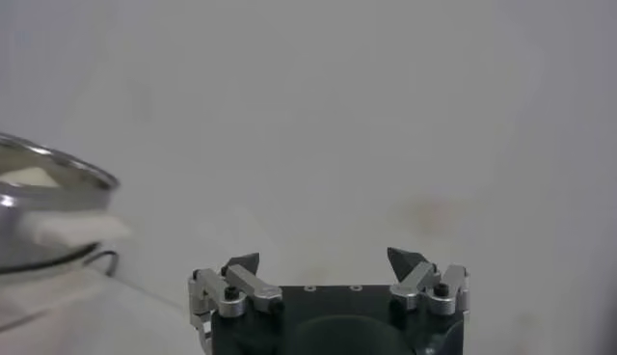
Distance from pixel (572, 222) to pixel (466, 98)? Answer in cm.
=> 26.6 centimeters
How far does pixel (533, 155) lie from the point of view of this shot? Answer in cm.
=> 52.5 centimeters
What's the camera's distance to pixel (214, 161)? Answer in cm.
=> 58.0 centimeters
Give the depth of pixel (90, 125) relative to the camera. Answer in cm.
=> 63.2 centimeters
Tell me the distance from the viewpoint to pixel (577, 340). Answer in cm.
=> 51.7 centimeters
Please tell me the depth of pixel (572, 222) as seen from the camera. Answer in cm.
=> 52.0 centimeters
